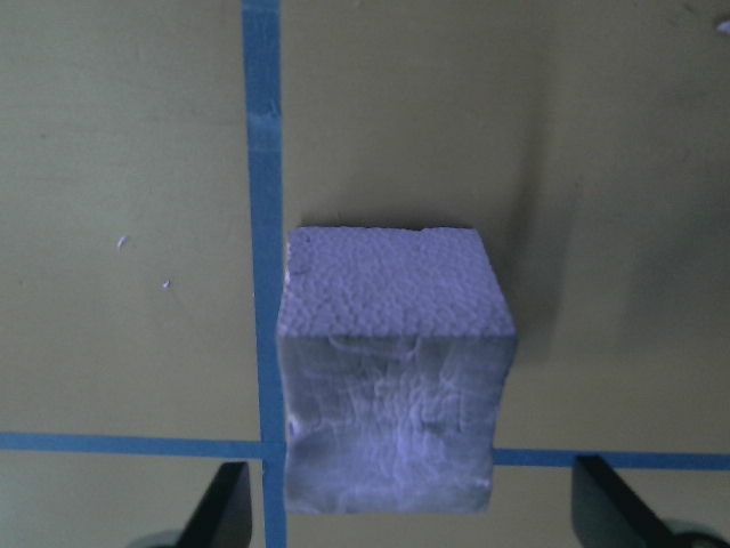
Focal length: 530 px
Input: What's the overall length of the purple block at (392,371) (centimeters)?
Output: roughly 8.2 cm
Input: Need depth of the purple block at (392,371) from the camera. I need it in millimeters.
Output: roughly 128 mm
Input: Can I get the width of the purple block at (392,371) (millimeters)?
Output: roughly 55 mm
